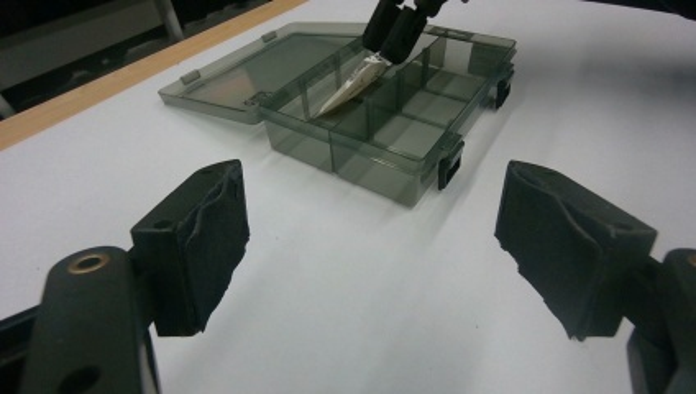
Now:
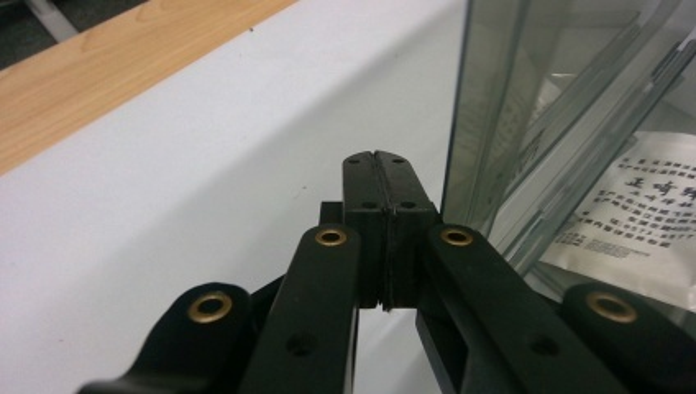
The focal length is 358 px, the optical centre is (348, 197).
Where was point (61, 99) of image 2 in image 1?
[69, 112]
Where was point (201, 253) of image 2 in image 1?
[146, 142]
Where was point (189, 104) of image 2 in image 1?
[142, 95]
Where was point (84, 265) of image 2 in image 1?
[85, 154]
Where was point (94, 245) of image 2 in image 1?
[90, 147]
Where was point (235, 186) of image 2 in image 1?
[166, 118]
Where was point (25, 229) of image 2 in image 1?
[54, 147]
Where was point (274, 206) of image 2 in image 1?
[186, 122]
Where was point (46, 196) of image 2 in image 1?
[64, 135]
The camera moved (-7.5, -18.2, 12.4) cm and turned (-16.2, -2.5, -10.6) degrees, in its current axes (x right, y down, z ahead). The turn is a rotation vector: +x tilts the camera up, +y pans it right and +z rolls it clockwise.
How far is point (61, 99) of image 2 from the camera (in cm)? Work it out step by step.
Match in image 1: (69, 112)
Lens distortion: small
With the camera's turn undone = (69, 112) rotated by (16.2, 2.5, 10.6) degrees = (89, -57)
Parallax in y = -57 - 99 = -156 px
Pixels from centre = -57 - 197 = -254 px
Depth = (focal length · move down - pixels from centre · move ahead) / parallax = (358 · (-18.2) - (-254) · 12.4) / (-156) = (-6515.6 - (-3149.6)) / (-156) = -3366 / (-156) = 21.6 cm
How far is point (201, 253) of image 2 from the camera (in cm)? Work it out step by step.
Match in image 1: (146, 142)
Lens distortion: small
With the camera's turn undone = (146, 142) rotated by (16.2, 2.5, 10.6) degrees = (171, -6)
Parallax in y = -6 - 253 = -259 px
Pixels from centre = -6 - 197 = -203 px
Depth = (focal length · move down - pixels from centre · move ahead) / parallax = (358 · (-18.2) - (-203) · 12.4) / (-259) = (-6515.6 - (-2517.2)) / (-259) = -3998.4 / (-259) = 15.4 cm
